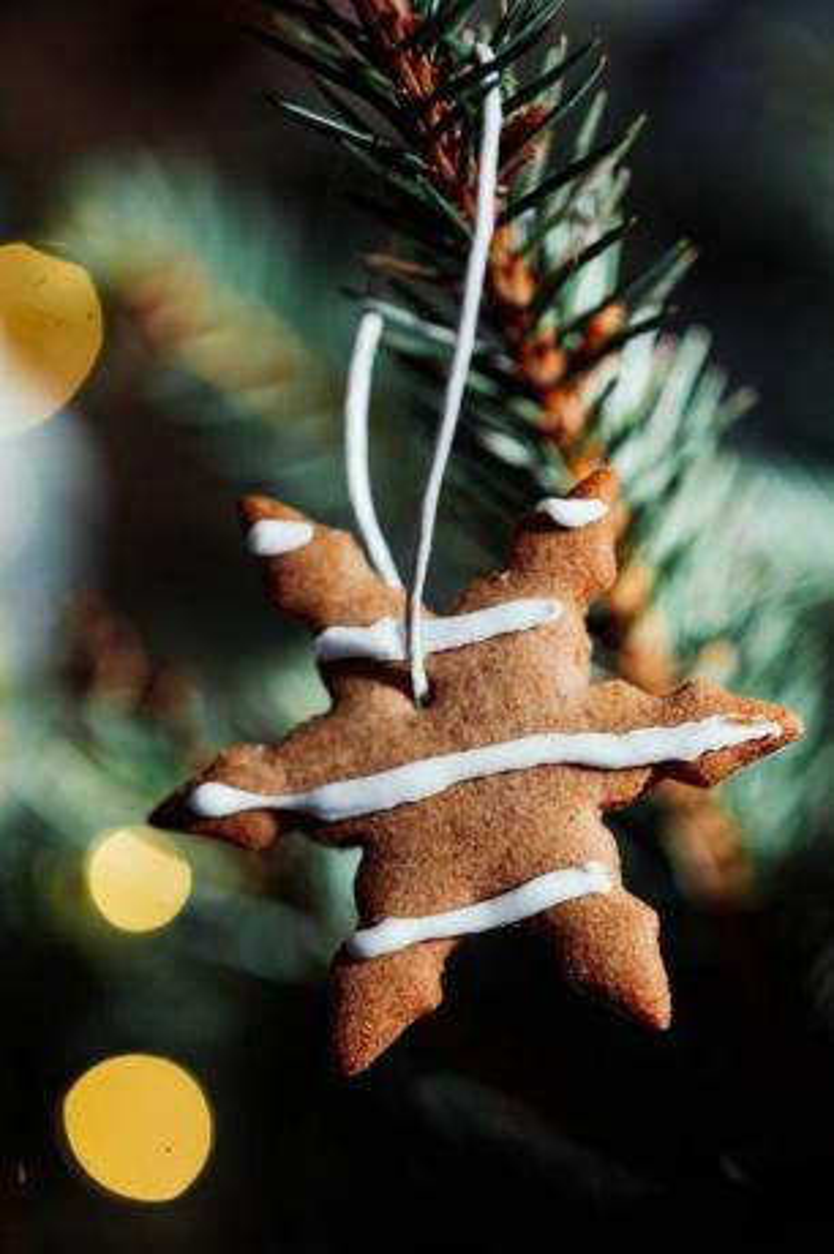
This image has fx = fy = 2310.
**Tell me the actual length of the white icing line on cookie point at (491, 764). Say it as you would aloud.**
seven centimetres

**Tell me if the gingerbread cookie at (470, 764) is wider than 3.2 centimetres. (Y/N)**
Y

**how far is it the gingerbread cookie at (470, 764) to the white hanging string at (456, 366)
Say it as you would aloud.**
four centimetres

